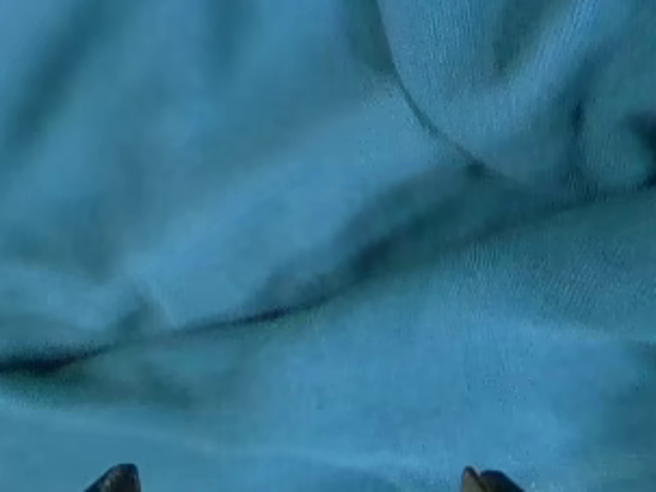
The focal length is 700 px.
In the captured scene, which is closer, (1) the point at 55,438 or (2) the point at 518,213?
(2) the point at 518,213

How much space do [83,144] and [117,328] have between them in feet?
0.211

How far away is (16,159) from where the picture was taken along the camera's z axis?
0.796ft

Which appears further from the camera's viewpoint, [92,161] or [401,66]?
[92,161]

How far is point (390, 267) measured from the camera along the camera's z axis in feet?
0.677

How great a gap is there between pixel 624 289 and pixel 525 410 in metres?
0.051

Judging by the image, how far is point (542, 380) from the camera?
19.8cm

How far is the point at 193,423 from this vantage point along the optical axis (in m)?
0.247

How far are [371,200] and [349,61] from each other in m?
0.040

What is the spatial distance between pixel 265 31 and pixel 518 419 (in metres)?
0.136

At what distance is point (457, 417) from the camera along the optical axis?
0.209 metres

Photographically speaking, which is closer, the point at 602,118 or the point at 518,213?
the point at 602,118

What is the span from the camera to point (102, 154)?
0.233 meters

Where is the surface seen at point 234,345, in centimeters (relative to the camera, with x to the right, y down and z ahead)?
(-3.0, 3.2, 22.8)

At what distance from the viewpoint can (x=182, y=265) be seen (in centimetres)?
21.6

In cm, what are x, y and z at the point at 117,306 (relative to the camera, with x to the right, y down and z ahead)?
(-7.2, 2.1, 23.9)

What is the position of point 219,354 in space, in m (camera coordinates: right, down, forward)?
(-0.036, 0.036, 0.233)

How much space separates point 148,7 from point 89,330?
113mm

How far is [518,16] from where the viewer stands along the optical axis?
0.161 metres

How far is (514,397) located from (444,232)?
5.2 cm

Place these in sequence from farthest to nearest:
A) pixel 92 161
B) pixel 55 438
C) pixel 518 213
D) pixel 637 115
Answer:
pixel 55 438, pixel 92 161, pixel 518 213, pixel 637 115

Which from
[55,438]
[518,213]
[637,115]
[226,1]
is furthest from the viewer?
[55,438]

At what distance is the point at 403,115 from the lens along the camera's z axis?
0.602 feet
